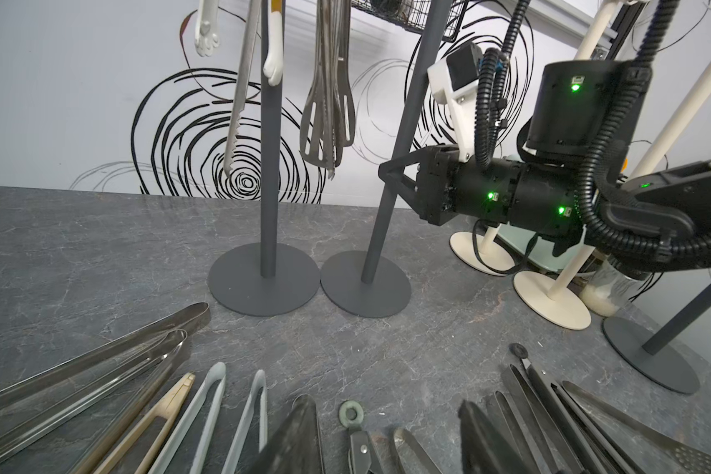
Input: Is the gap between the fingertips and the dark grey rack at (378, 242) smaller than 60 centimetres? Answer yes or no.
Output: yes
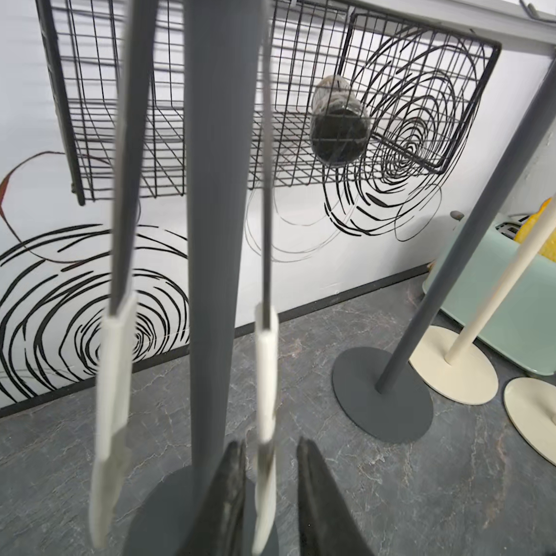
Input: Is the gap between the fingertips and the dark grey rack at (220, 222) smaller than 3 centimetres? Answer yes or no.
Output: no
